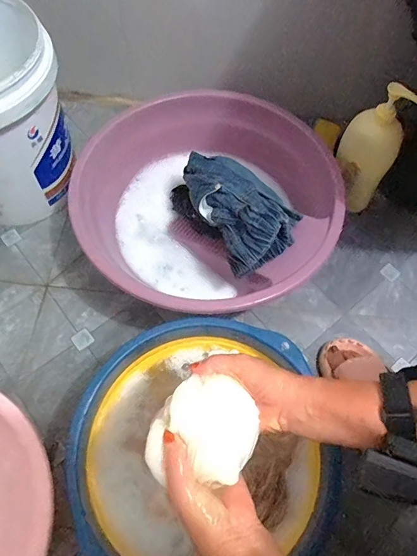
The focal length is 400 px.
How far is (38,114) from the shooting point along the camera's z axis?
0.697 m

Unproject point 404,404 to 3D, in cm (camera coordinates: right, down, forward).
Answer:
(16.8, 10.9, 34.2)

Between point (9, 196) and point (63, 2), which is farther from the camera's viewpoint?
point (63, 2)

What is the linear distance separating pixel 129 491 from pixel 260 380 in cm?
29.7

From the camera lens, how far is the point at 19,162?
29.03 inches

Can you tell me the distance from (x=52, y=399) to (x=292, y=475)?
0.415 meters

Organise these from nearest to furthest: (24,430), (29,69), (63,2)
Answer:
(24,430) < (29,69) < (63,2)

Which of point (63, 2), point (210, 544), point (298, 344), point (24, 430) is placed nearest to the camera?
point (210, 544)

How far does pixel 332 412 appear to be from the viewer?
36.6 cm

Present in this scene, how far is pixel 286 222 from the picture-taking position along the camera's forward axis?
2.137 feet

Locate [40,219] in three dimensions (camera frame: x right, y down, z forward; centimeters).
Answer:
(-37.6, -13.1, 88.8)

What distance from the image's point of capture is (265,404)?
0.400 meters

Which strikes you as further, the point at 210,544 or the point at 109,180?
the point at 109,180

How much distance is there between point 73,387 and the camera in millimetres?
705

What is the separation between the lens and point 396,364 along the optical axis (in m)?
0.745

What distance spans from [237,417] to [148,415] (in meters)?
0.253

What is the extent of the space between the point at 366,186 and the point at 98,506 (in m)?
0.762

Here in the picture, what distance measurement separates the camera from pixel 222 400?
409mm

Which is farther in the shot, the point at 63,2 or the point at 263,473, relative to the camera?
the point at 63,2

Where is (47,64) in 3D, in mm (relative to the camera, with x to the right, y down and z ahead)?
(-279, -369, 686)

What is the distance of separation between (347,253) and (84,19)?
832 millimetres

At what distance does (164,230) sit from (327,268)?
13.85 inches

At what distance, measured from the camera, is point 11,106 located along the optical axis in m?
0.639
